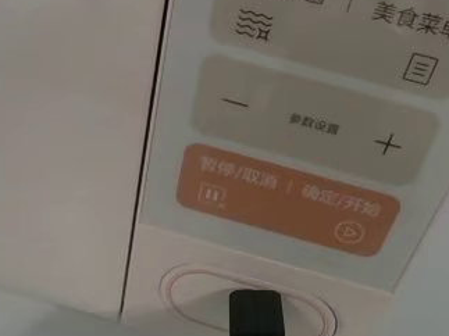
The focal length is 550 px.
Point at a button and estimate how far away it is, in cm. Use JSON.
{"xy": [374, 139], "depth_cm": 13.3}
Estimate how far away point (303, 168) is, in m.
0.14
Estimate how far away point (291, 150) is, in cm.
13.8
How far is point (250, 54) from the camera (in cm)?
12.7
